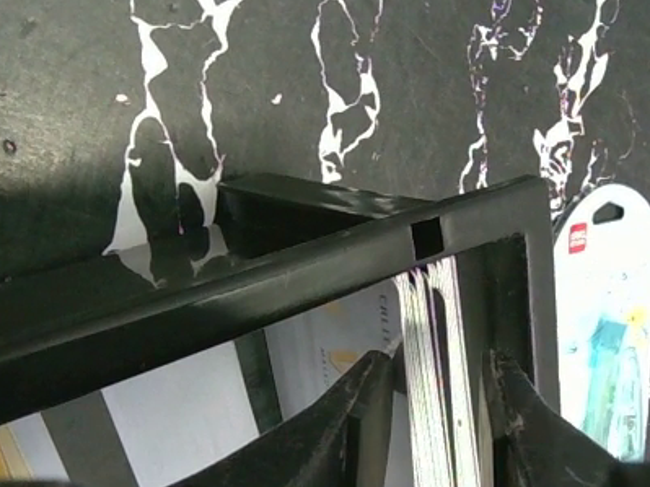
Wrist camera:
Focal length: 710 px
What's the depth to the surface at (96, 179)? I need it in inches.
The surface at (96, 179) lies at roughly 6.9 inches from the camera.

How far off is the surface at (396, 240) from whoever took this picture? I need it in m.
Seen from the camera, the surface at (396, 240) lies at a depth of 0.126 metres.

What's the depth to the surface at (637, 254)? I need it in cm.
The surface at (637, 254) has a depth from the camera of 29.2 centimetres.

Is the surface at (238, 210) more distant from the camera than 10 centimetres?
Yes

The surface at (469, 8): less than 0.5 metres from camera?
Yes

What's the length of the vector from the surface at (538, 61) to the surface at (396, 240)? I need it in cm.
The distance from the surface at (538, 61) to the surface at (396, 240) is 15.0 centimetres.

